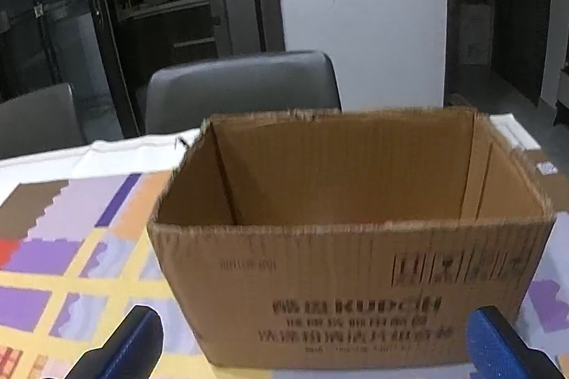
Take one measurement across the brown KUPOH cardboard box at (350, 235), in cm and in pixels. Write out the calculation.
True size ≈ 19.9 cm
Edges: (348, 113), (354, 367)
Apparent size = √((354 − 348)² + (367 − 113)²) = 254 px
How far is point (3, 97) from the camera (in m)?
1.471
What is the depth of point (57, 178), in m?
0.588
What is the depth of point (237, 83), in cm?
67.7
